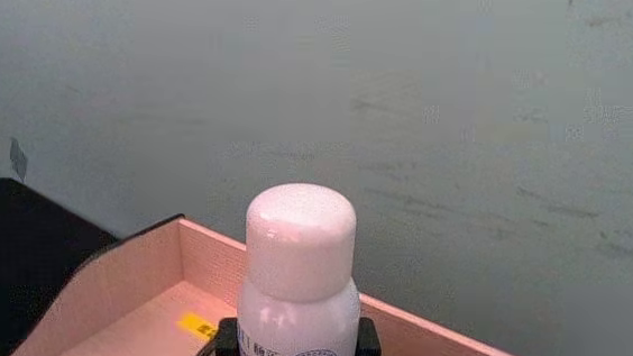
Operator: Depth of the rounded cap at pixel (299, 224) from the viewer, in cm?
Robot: Roughly 12 cm from the viewpoint.
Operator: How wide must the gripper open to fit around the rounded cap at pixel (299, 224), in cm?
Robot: Maybe 3 cm.
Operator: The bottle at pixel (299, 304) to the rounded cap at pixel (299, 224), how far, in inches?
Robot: About 1 in.
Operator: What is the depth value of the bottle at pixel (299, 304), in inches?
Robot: Roughly 5 in.
